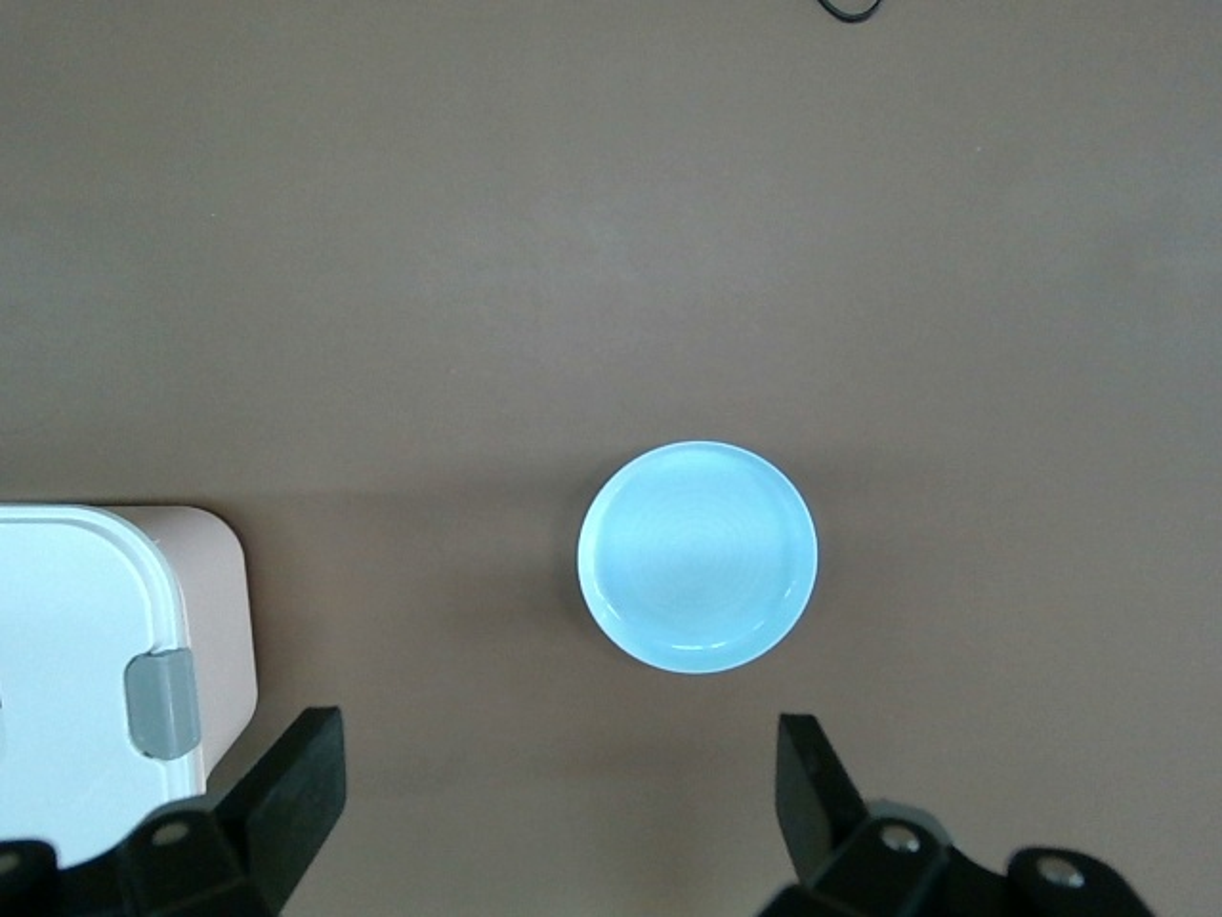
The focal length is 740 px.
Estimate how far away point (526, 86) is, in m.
0.541
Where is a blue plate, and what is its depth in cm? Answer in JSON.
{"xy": [697, 549], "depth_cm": 58.9}
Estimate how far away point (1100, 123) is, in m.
0.546
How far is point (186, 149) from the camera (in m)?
0.546
